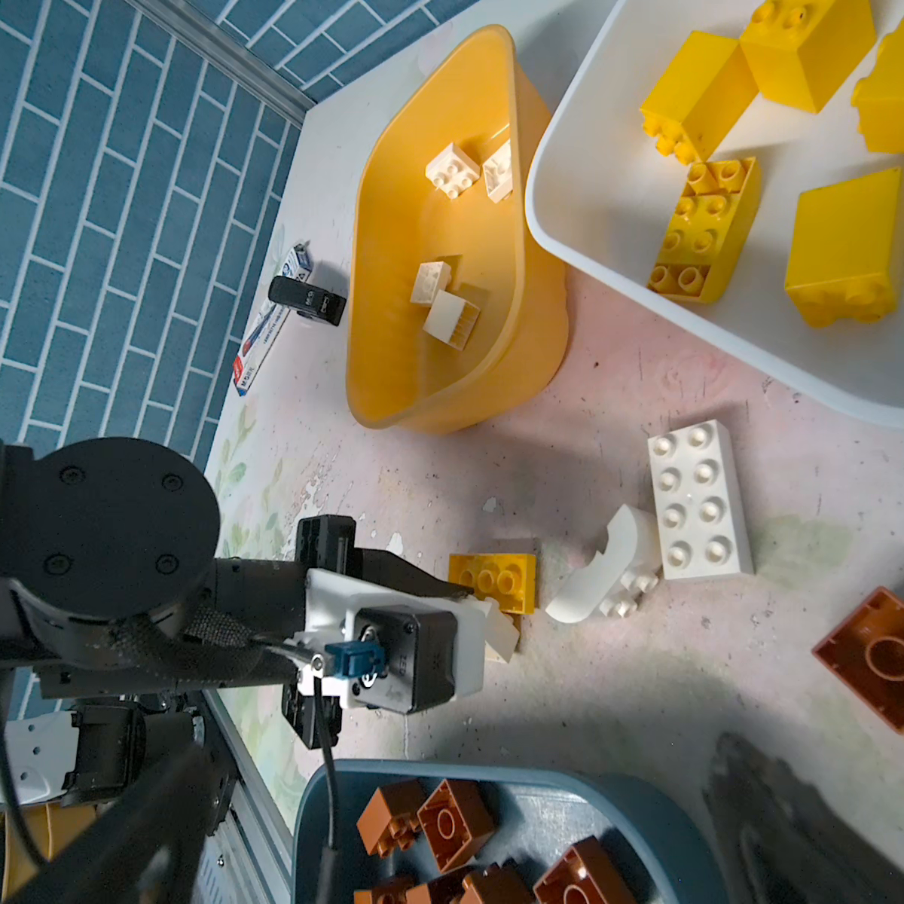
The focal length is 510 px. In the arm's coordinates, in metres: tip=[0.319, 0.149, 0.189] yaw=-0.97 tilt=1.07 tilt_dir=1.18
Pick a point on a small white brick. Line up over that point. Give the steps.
Small white brick: pixel (691, 459)
Spot straight below the gripper: (744, 712)
Gap right in the image: about 0.003 m
Gap up in the image: about 0.098 m
Image right, in the arm's axes = (cos(yaw), sin(yaw)) = (cos(-0.97), sin(-0.97)) = (0.565, -0.825)
Image up, in the arm's axes = (-sin(yaw), cos(yaw)) = (0.825, 0.565)
Move = gap right * image right + gap up * image up = 0.003 * (0.565, -0.825) + 0.098 * (0.825, 0.565) = (0.083, 0.053) m
Target = tip + move = (0.319, 0.149) + (0.083, 0.053) = (0.402, 0.202) m
Distance to move = sqrt(0.083^2 + 0.053^2) = 0.098 m
Lined up before the move (within 0.02 m)? 0.098 >= 0.02, so no
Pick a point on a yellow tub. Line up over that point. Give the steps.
Yellow tub: pixel (446, 233)
Spot straight below the gripper: (744, 712)
Gap right in the image: about -0.160 m
Gap up in the image: about 0.338 m
Image right, in the arm's axes = (cos(yaw), sin(yaw)) = (cos(-0.97), sin(-0.97)) = (0.565, -0.825)
Image up, in the arm's axes = (-sin(yaw), cos(yaw)) = (0.825, 0.565)
Move = gap right * image right + gap up * image up = -0.160 * (0.565, -0.825) + 0.338 * (0.825, 0.565) = (0.188, 0.323) m
Target = tip + move = (0.319, 0.149) + (0.188, 0.323) = (0.507, 0.472) m
Distance to move = sqrt(0.188^2 + 0.323^2) = 0.374 m
Lined up before the move (within 0.02 m)? 0.374 >= 0.02, so no
